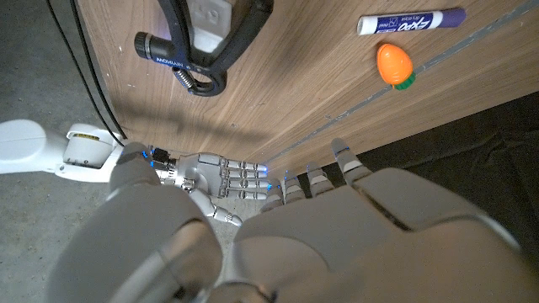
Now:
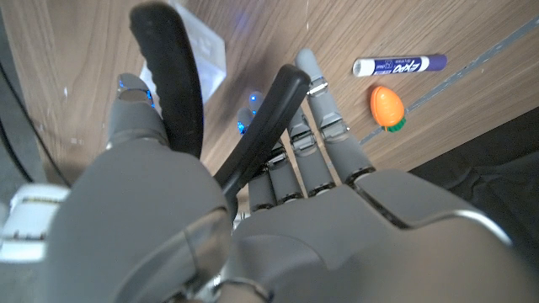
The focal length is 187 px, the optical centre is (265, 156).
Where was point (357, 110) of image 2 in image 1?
[366, 66]
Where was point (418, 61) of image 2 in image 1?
[429, 18]
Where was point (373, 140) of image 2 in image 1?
[386, 96]
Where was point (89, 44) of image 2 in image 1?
[132, 11]
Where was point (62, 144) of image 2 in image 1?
[122, 86]
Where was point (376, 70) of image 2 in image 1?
[379, 29]
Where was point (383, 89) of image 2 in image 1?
[388, 47]
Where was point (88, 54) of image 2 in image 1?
[132, 19]
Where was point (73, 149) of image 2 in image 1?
[129, 90]
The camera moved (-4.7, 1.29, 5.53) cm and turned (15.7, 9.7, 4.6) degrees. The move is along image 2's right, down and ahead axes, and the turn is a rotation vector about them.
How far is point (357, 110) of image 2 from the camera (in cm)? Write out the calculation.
Match in image 1: (366, 66)
Lens distortion: small, but non-square pixels can throw off triangulation
Depth by eye ~ 30.2 cm
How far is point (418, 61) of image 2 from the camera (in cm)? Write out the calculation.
Match in image 1: (429, 18)
Lens distortion: small, but non-square pixels can throw off triangulation
Depth by eye ~ 23.0 cm
